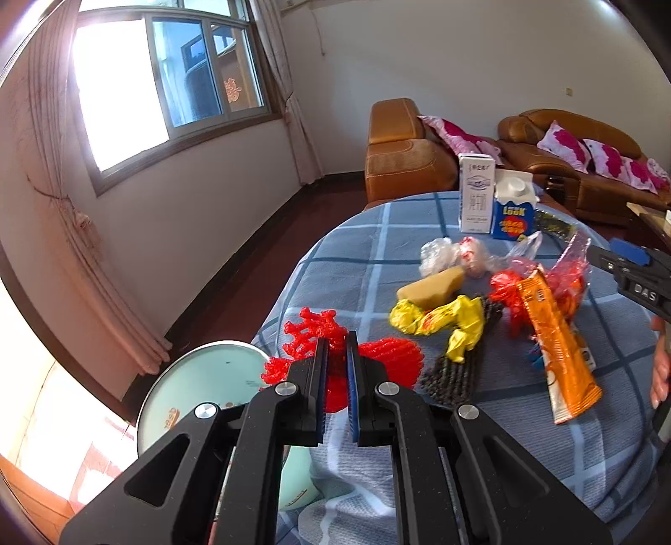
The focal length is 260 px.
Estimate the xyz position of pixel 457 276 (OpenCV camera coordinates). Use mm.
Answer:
(144, 1, 285)

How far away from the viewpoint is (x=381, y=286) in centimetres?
33.4

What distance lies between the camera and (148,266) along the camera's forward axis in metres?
1.015

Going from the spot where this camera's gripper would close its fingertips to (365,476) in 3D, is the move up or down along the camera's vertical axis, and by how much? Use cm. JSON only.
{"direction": "down", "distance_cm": 11.3}

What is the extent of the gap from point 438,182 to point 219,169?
4.294 ft

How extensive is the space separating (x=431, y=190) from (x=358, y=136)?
162.6 centimetres

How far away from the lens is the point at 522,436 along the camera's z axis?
0.463 feet

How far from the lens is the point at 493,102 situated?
175.0 centimetres

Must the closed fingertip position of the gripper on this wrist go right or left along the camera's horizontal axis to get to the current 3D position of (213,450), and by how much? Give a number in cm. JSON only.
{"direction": "left", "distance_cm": 3.3}

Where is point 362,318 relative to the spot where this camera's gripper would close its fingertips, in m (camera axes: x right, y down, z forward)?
(0.031, 0.014, 0.162)

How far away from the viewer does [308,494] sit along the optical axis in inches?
9.84

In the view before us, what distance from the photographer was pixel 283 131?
2.148 m

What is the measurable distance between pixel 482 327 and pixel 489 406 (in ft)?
0.242

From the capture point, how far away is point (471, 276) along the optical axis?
311 millimetres

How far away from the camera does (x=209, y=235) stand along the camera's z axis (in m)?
1.428

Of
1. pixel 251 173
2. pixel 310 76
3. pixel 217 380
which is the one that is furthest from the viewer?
pixel 310 76

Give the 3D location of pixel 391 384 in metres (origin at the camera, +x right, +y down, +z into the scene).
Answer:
(0.018, 0.036, 0.079)

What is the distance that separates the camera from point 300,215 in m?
2.256

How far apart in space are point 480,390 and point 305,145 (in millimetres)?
2554

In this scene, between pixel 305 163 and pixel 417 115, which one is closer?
pixel 417 115

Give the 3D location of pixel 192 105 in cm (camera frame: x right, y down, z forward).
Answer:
(-93.3, -110.9, 121.4)

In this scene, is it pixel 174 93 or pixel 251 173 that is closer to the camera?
pixel 174 93

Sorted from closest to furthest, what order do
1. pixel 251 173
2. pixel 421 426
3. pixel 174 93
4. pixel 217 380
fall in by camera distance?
pixel 421 426 < pixel 217 380 < pixel 174 93 < pixel 251 173

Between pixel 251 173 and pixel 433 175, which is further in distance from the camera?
pixel 251 173

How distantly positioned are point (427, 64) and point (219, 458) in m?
2.799

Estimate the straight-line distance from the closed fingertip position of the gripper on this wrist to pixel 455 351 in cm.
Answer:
12.2

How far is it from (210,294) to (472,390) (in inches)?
60.02
